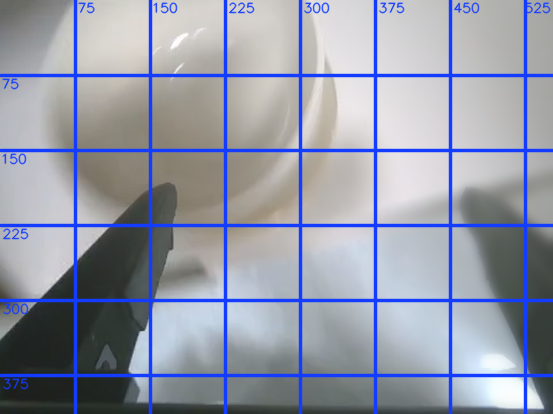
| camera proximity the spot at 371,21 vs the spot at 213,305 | The spot at 371,21 |
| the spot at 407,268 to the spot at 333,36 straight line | 44.6 centimetres |
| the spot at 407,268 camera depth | 59.9 centimetres |
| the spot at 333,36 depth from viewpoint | 24.6 centimetres |
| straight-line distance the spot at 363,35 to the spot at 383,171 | 9.2 centimetres |
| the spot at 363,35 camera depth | 24.5 centimetres |
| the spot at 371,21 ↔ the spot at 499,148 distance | 11.6 centimetres |
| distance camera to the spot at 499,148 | 21.4 centimetres |
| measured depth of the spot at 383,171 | 23.3 centimetres |
